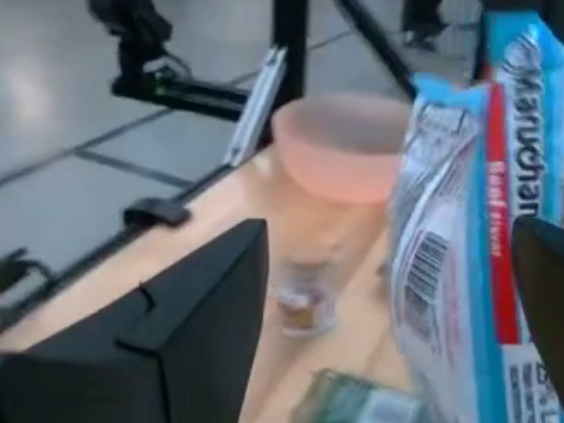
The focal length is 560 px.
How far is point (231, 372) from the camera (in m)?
0.08
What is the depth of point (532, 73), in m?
0.15
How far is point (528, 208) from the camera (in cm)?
13.8
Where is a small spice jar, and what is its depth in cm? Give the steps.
Location: (306, 294)
Edge pixels: (306, 251), (306, 336)
Size in the image = 336 − 251 = 85 px
Real size ≈ 5.9 cm
Distance from the camera = focal length × real size / size in the image = 560 × 5.9 / 85 = 38.9 cm
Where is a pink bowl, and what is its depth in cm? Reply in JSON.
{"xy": [337, 131], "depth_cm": 62.2}
